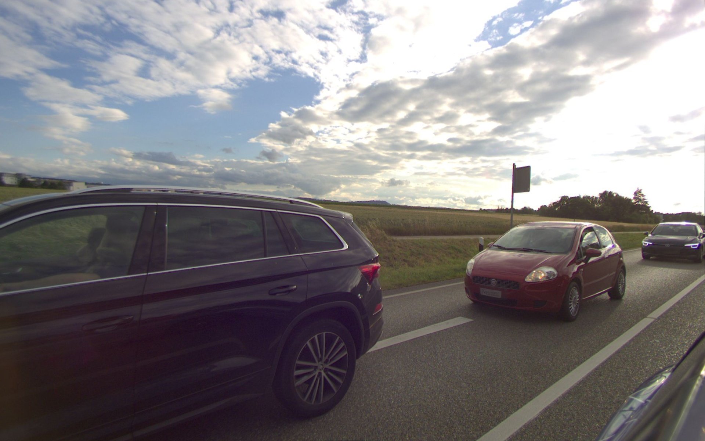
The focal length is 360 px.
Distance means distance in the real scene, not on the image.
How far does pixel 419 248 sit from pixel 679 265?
8.52m

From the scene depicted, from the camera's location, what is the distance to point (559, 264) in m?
5.37

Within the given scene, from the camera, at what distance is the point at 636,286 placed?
817cm

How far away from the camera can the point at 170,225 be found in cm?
223

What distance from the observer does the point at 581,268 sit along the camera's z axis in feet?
18.2

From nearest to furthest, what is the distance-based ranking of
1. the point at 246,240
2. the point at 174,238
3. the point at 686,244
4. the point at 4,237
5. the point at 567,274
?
the point at 4,237, the point at 174,238, the point at 246,240, the point at 567,274, the point at 686,244

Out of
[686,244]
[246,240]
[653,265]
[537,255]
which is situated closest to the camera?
[246,240]

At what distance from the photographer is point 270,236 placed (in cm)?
278

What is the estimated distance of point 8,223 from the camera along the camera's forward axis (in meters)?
1.81

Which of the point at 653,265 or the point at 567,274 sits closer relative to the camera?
the point at 567,274

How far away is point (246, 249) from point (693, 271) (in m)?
13.7

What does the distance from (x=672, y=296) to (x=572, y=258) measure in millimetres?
3437

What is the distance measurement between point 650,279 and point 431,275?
5484 mm

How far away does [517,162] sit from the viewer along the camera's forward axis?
1499 centimetres

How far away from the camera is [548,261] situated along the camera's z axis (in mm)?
5450

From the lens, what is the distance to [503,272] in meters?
5.51

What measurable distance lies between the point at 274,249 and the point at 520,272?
4123 millimetres

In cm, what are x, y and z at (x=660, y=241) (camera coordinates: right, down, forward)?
(1202, 95, 1402)

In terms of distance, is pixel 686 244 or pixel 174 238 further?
pixel 686 244

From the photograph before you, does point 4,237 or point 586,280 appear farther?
point 586,280

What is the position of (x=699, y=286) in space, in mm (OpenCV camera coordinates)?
(8136, 1564, 8433)

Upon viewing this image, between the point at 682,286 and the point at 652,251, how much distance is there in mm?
7130

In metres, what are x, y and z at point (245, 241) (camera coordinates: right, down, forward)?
(-0.74, 0.18, 2.62)
